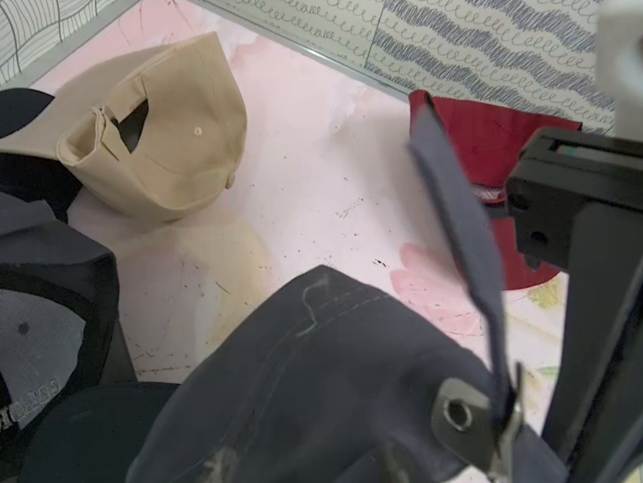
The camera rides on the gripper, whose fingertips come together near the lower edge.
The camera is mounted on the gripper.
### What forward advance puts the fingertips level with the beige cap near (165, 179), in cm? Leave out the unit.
34.3

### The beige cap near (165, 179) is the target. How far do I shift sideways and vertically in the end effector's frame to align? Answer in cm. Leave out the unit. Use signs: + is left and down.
[14.3, 7.0]

